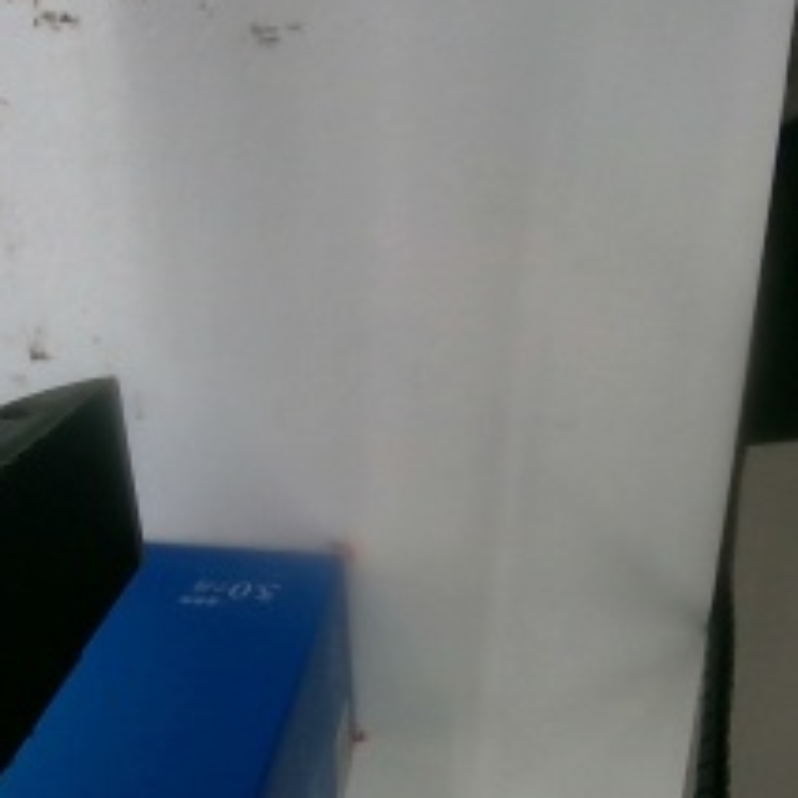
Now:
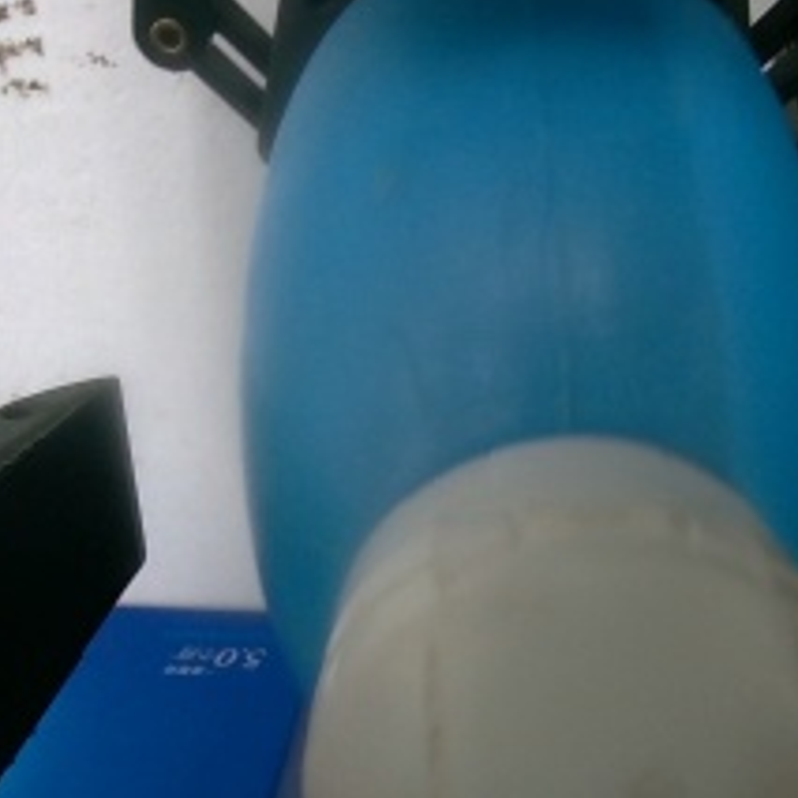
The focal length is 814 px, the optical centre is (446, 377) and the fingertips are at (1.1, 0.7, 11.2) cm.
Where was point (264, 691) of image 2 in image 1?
[278, 625]
